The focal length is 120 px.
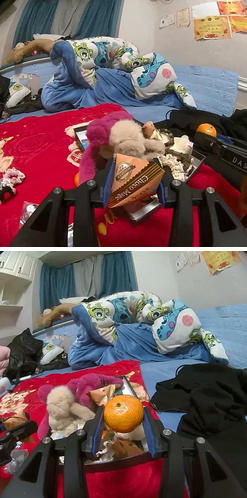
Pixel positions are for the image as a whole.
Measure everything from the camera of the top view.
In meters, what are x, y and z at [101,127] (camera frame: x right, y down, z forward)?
(-0.032, 0.006, 0.167)

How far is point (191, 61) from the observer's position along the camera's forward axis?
774 mm

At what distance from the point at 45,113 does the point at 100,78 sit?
1.531 feet

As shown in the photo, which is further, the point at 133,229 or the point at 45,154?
the point at 45,154

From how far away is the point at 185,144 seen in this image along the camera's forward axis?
21.8 cm

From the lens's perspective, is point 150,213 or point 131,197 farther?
point 150,213

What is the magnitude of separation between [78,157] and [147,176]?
23.6 centimetres

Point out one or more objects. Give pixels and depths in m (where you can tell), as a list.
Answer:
- blue cartoon duvet (104, 72): 0.829 m
- bead bracelet (168, 137)
- dark box (198, 160)
- tangerine (207, 130): 0.152 m
- orange Choco Magic snack packet (134, 181): 0.082 m
- red blanket (37, 144): 0.312 m

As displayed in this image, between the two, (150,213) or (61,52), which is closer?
(150,213)

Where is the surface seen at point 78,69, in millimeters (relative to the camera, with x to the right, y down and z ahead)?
(-301, -352, 662)

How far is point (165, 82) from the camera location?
0.766m

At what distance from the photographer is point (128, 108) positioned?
73.3cm

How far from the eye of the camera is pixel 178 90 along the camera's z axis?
2.754ft

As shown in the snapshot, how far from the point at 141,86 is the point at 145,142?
2.249 feet

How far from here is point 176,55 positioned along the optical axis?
3.039 feet

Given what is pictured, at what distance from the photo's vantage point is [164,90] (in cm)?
80.3

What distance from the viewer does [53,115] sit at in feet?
1.821

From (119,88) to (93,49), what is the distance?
0.383 m
